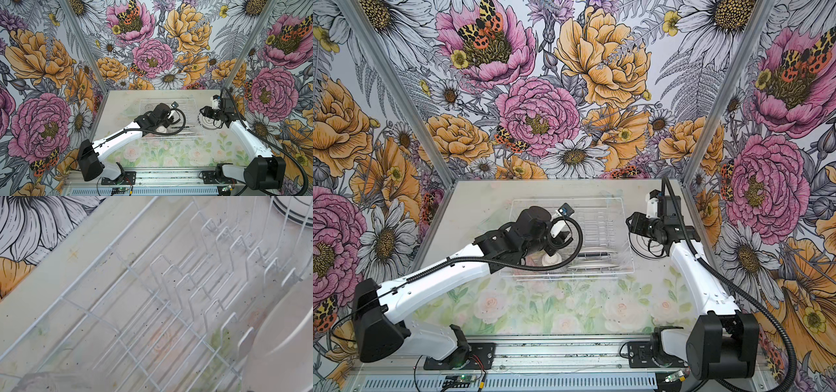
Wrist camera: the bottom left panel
(1) camera to point [185, 341] distance pls
Answer in cm. A rough figure will do.
Solution: approx. 36cm
(2) Is point [231, 389] nearer than 20cm to the camera or not?
Solution: no
(3) how far away is point [125, 227] from the camera in this shot
Answer in cm. A rough figure will do.
Solution: approx. 45cm
(4) Distance of point [188, 250] from the lens in cm? A rough figure will do.
Solution: approx. 41cm
